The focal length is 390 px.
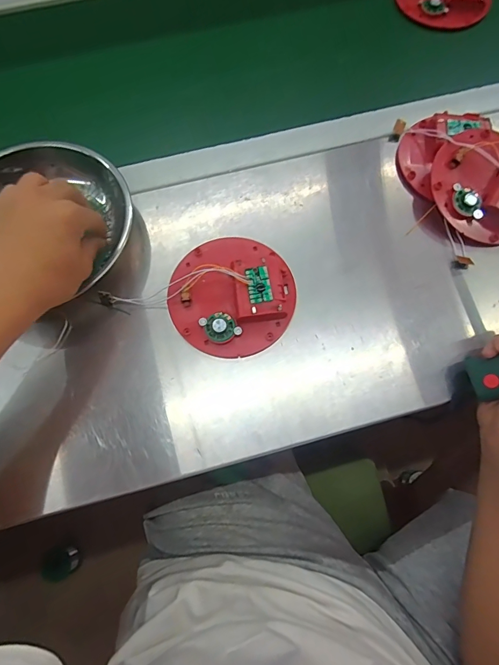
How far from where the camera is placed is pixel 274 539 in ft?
1.464

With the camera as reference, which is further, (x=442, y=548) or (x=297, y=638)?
(x=442, y=548)

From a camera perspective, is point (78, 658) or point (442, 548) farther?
point (78, 658)

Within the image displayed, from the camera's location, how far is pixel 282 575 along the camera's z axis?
39.6 centimetres

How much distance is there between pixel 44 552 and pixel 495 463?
0.984 metres

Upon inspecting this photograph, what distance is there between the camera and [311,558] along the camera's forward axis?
16.76 inches

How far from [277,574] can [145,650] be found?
0.445 feet

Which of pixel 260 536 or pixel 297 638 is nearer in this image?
pixel 297 638

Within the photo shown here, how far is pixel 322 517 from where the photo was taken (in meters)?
0.496

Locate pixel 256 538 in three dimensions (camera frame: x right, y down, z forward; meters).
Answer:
(0.008, 0.232, 0.442)

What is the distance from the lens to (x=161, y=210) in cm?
41.8

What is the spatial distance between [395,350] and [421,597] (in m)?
0.276

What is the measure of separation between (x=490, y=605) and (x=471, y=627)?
0.087 ft

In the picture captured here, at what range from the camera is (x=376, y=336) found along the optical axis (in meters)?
0.372

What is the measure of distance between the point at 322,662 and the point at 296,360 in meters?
0.244

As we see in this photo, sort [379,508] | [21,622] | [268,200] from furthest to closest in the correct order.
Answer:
[21,622]
[379,508]
[268,200]

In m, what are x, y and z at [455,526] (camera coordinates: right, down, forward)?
(0.235, 0.222, 0.448)

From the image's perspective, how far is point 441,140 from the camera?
0.413 meters

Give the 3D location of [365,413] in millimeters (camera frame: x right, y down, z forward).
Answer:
(106, 73, 355)

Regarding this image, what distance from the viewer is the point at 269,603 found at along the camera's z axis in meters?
0.364

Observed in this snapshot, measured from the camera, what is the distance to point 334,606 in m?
0.375

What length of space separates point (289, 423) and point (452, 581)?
0.265 metres

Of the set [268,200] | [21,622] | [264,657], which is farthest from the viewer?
[21,622]
